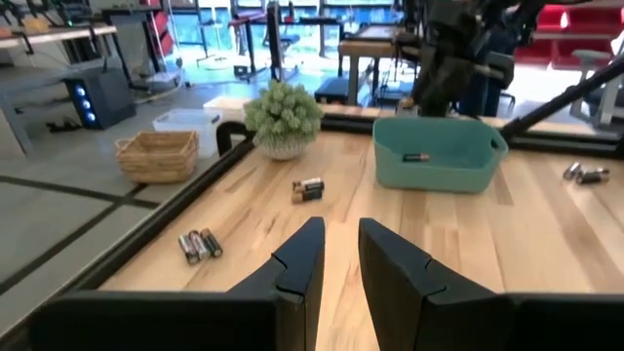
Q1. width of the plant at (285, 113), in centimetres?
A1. 14.0 centimetres or so.

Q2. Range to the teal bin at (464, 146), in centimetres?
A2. I'd estimate 59.3 centimetres.

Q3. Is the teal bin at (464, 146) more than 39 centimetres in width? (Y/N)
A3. N

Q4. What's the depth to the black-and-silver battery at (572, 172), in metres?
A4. Roughly 0.547 metres.

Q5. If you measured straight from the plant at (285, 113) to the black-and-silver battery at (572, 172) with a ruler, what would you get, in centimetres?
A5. Looks like 51.4 centimetres.

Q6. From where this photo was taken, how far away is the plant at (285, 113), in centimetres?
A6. About 55.1 centimetres.

